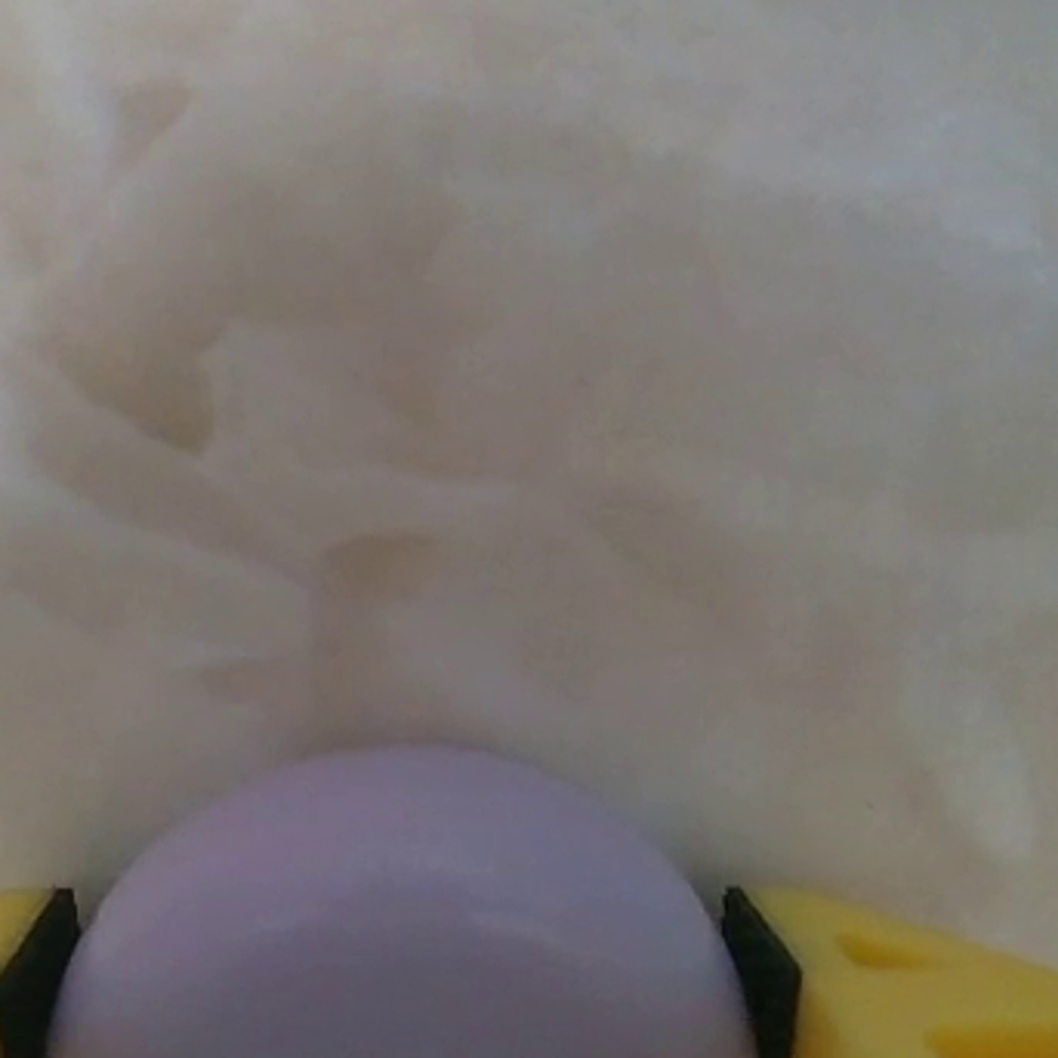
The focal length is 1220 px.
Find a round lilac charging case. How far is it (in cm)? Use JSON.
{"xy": [405, 988], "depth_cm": 7.3}
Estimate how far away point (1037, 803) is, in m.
0.093
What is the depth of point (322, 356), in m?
0.086
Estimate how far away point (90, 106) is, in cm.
8.2
